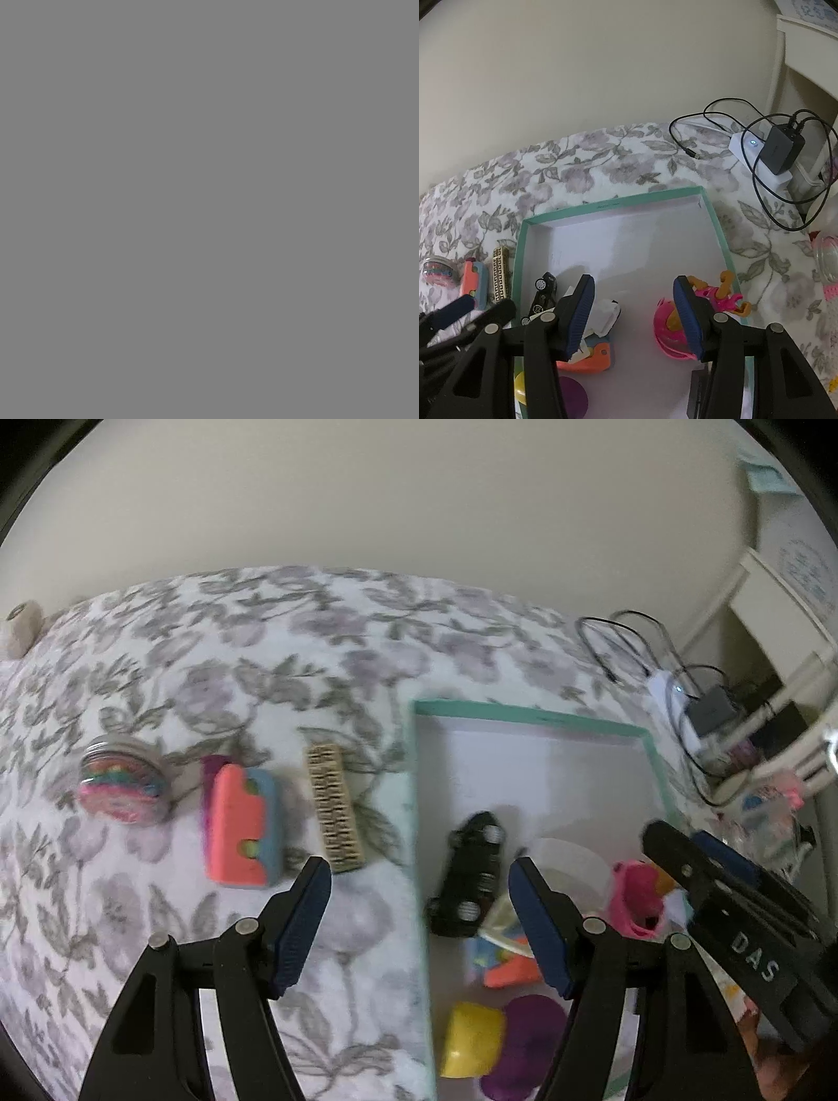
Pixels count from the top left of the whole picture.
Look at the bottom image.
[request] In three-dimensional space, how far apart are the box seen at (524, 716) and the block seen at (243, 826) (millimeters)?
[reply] 205 millimeters.
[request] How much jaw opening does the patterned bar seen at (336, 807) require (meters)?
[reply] 0.022 meters.
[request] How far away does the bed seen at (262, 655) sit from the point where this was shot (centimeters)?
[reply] 24.0 centimeters.
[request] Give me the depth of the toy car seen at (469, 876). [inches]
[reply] 6.5 inches.
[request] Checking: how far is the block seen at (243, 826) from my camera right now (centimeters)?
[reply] 15.9 centimeters.
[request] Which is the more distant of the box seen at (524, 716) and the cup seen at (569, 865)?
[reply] The box.
